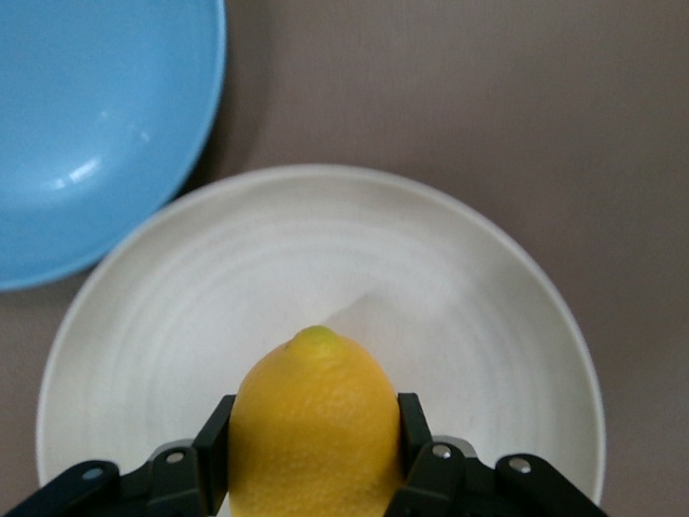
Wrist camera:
In this photo, of the point at (x=371, y=310) and the point at (x=181, y=209), the more distant one is the point at (x=371, y=310).
Looking through the camera, the point at (x=130, y=336) is about 6.5 inches away.
The point at (x=532, y=303) sits 6.5 inches from the camera.
The actual distance between the point at (x=620, y=65) and the point at (x=130, y=336) is close to 9.4 inches.
The distance from the camera to the point at (x=620, y=65) is 7.2 inches.
The camera sees the point at (x=301, y=432) at a depth of 4.6 inches.
